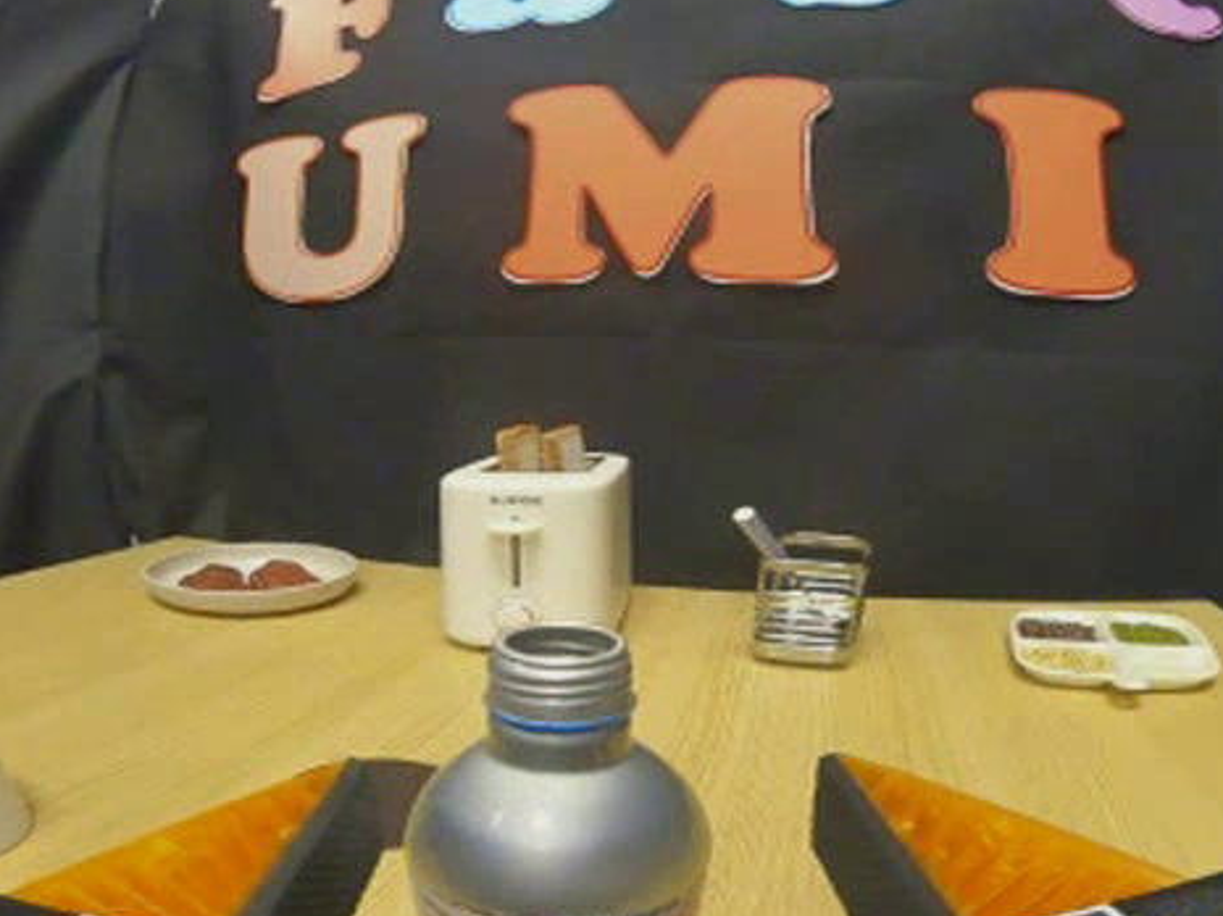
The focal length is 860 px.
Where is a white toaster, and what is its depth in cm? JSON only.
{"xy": [532, 546], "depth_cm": 66.1}
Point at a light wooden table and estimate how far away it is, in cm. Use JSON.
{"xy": [127, 733], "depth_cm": 44.5}
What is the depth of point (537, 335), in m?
1.01
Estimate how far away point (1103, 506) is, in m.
0.82
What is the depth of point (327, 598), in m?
0.78
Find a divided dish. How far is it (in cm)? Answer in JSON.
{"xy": [1113, 651], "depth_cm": 55.0}
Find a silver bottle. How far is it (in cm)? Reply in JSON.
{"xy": [556, 904], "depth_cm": 16.1}
